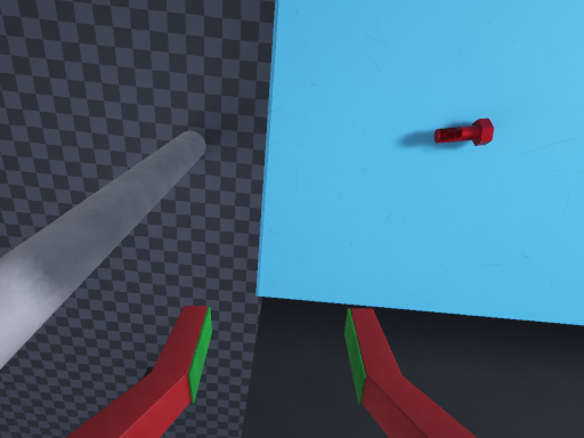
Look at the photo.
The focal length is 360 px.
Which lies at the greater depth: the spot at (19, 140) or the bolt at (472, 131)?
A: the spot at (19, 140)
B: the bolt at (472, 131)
A
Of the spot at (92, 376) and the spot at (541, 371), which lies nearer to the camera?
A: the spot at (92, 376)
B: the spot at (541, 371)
B
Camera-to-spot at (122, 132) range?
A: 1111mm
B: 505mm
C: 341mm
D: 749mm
A
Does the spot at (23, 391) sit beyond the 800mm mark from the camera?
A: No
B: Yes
B
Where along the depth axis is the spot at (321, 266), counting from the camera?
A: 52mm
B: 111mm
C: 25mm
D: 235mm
D
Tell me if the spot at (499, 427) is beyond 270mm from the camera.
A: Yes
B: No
A
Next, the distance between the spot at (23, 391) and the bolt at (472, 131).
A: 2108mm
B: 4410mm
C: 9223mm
A
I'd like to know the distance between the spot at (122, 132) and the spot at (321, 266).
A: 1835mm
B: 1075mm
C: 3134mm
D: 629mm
B
